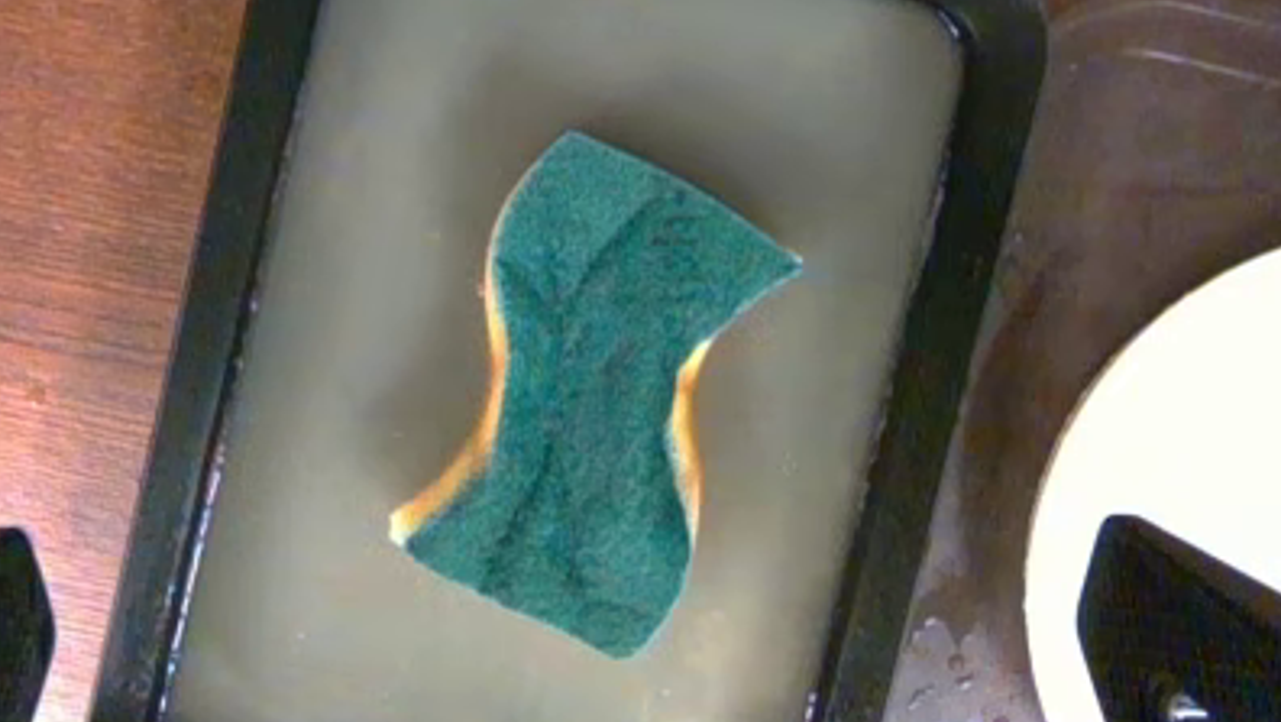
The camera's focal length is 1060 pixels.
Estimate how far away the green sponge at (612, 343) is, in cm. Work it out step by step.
Real size ≈ 11.4 cm
Endpoints: (515, 609), (673, 177)
Size in the image = sqrt((673 - 515)^2 + (609 - 177)^2) = 460 px
Depth = focal length * real size / size in the image = 1060 * 11.4 / 460 = 26.3 cm
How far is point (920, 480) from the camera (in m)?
0.27
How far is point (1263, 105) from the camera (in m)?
0.29
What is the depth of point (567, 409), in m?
0.26
